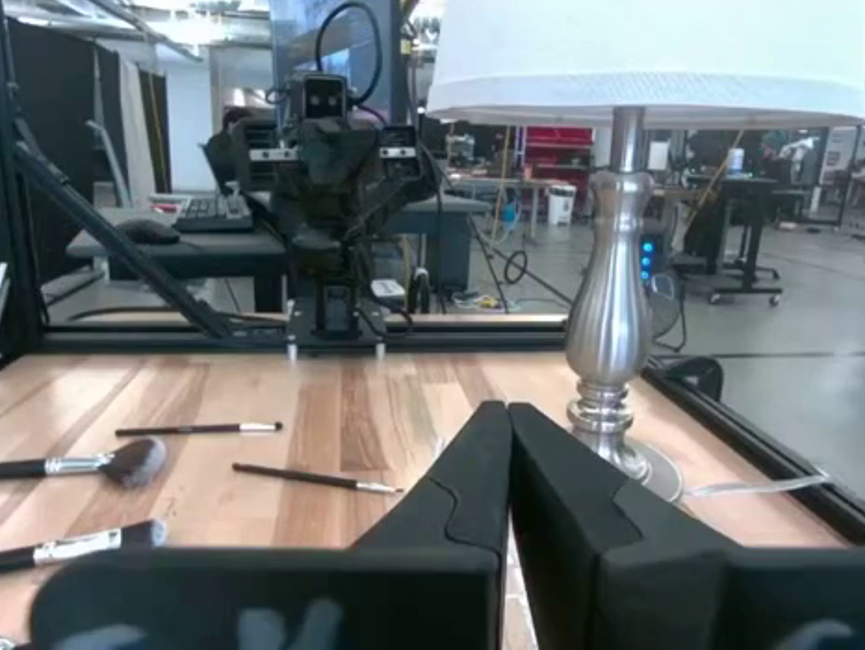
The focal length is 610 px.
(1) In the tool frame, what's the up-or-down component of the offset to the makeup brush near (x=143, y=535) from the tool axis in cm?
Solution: Down 21.0 centimeters.
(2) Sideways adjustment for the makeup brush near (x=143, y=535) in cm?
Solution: Left 20.7 centimeters.
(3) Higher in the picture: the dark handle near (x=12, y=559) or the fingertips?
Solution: The fingertips.
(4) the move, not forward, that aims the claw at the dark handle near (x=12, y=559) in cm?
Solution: Left 26.9 centimeters; down 20.2 centimeters.
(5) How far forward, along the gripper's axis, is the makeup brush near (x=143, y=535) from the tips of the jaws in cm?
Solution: 21.5 centimeters.
